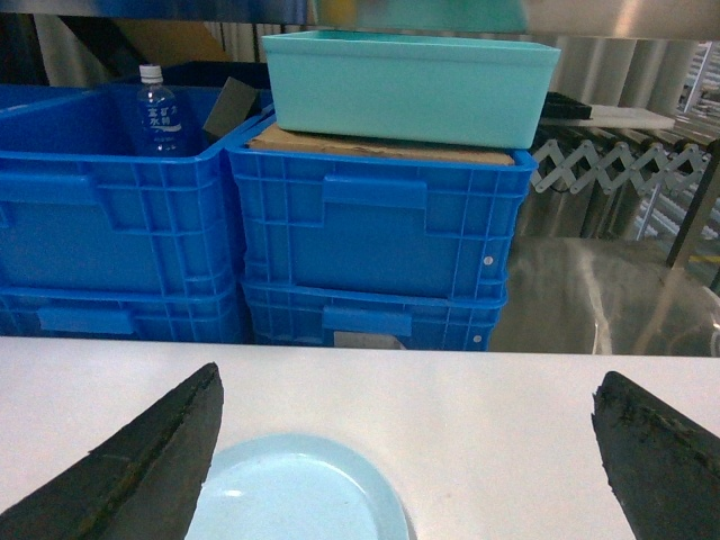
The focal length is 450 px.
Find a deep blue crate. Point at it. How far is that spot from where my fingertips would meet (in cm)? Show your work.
Where the fingertips would meet: at (406, 381), depth ≈ 10.1 cm
Deep blue crate: at (386, 225), depth ≈ 48.3 cm
Ahead = object depth - fingertip depth = 48.3 - 10.1 = 38.2 cm
Right of the fingertips ≈ 1.2 cm
Down from the fingertips ≈ -8.0 cm
Distance = sqrt(ahead^2 + right^2 + down^2) = sqrt(38.2^2 + 1.2^2 + (-8.0)^2) = 39.0 cm
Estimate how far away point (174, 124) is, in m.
0.73
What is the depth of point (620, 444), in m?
0.09
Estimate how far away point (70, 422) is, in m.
0.41
